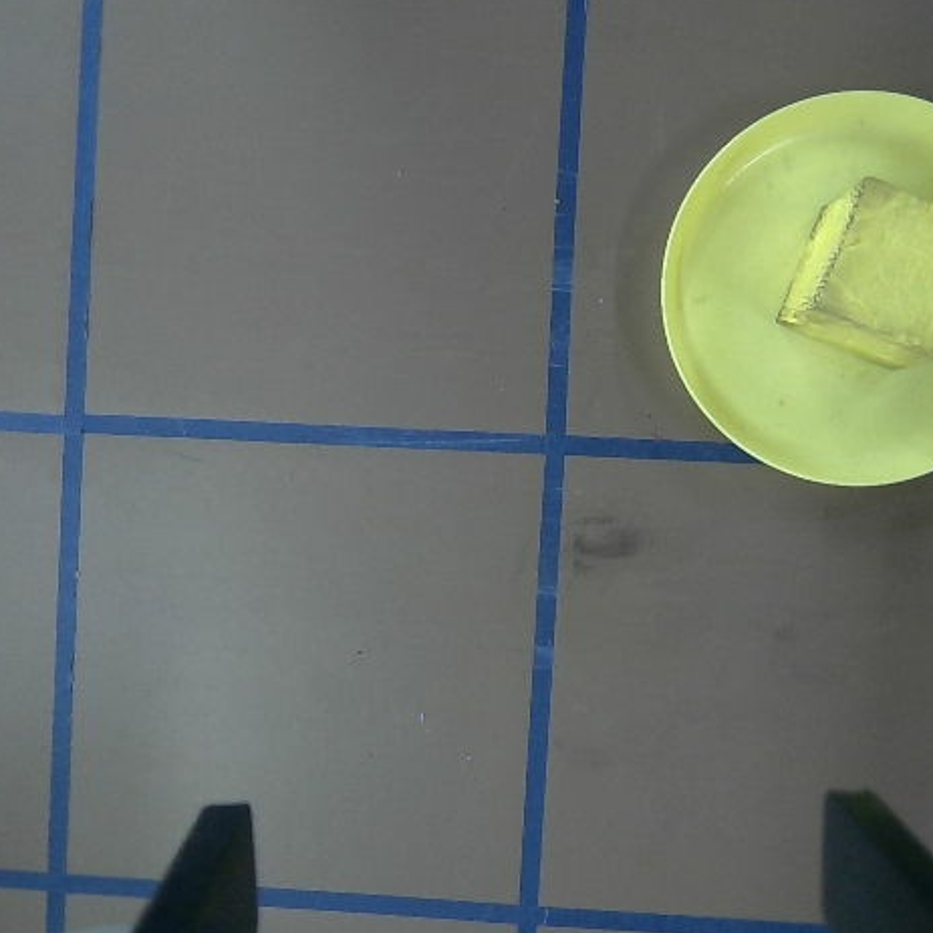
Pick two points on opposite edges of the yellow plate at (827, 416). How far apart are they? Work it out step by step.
True size ≈ 18.4 cm
Edges: (861, 91), (861, 484)
Size in pixels = 484 - 91 = 393 px
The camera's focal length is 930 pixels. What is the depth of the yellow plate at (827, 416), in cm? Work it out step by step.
Distance = focal length · true size / size in pixels = 930 · 18.4 / 393 = 43.5 cm
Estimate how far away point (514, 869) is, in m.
0.471
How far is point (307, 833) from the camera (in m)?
0.475
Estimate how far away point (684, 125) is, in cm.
45.4
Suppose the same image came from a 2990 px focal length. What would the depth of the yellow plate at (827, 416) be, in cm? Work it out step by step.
Distance = focal length · true size / size in pixels = 2990 · 18.4 / 393 = 140.0 cm
